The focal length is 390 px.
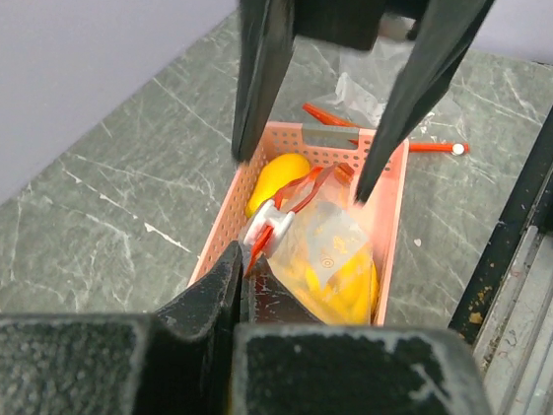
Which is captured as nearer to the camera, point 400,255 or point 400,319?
point 400,319

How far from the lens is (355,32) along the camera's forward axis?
17.8cm

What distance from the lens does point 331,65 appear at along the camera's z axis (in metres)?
0.75

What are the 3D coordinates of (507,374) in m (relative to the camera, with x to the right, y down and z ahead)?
(0.239, 0.173, 0.406)

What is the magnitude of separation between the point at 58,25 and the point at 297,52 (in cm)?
44.0

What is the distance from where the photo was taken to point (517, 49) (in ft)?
2.36

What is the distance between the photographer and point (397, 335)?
0.111ft

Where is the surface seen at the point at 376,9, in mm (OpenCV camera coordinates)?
(43, -85, 165)

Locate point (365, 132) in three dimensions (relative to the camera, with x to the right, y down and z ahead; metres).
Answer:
(0.118, -0.100, 0.518)

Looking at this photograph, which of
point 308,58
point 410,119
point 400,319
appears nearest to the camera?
point 410,119

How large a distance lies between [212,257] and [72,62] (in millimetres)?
472

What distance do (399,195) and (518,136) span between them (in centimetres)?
27.3

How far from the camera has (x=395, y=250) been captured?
1.656ft

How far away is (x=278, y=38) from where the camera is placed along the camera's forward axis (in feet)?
0.51

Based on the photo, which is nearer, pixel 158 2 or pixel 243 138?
pixel 243 138

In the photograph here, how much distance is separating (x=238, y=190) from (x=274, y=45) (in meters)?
0.36

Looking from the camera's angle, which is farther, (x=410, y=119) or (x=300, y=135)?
(x=300, y=135)

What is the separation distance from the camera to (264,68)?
0.14 meters

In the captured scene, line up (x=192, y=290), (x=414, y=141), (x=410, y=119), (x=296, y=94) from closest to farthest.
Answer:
1. (x=192, y=290)
2. (x=410, y=119)
3. (x=414, y=141)
4. (x=296, y=94)

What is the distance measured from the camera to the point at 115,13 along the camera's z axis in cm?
69.0

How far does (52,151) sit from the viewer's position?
70.1 centimetres

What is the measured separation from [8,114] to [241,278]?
0.68m

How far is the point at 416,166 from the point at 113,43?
23.18 inches
